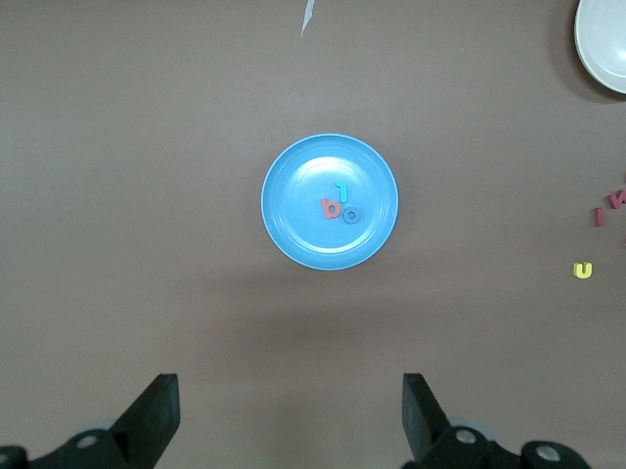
(1) In the image seen by the wrist camera, must the arm shift upward or downward to aim at the blue plate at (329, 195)?
Solution: Move the hand up.
(2) is the gripper right of the blue plate
Reply YES or NO.
Solution: NO
(3) Estimate the distance between the camera and the blue plate.
Solution: Roughly 56 centimeters.
